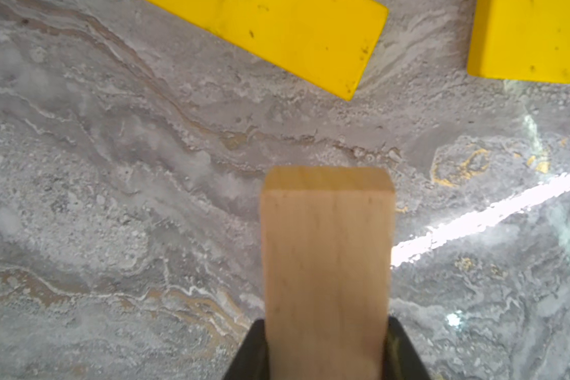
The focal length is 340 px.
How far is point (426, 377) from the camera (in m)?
0.072
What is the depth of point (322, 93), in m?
0.127
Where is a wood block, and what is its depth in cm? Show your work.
Pixel: (328, 209)
Edges: (265, 308), (387, 308)
Apparent span = 387 - 265 = 122 px
Actual span ~ 2.8 cm
Depth = focal length * actual span / apparent span = 340 * 2.8 / 122 = 7.8 cm
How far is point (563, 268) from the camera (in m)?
0.134
